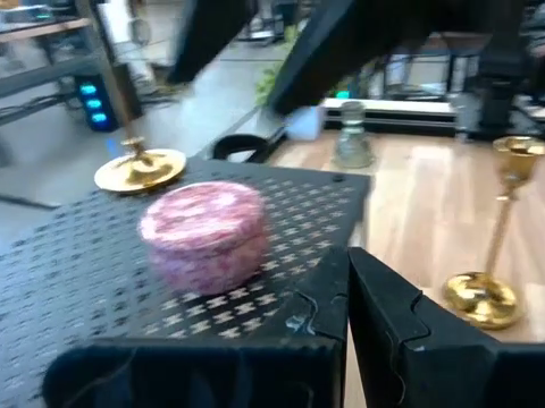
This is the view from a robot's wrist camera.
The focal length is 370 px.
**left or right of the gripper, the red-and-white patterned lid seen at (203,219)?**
left

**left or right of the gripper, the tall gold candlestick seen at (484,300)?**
right

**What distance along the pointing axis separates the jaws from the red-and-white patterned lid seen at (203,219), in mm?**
roughly 77 millimeters

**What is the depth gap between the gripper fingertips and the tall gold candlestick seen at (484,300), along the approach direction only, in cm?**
roughly 19.6 centimeters

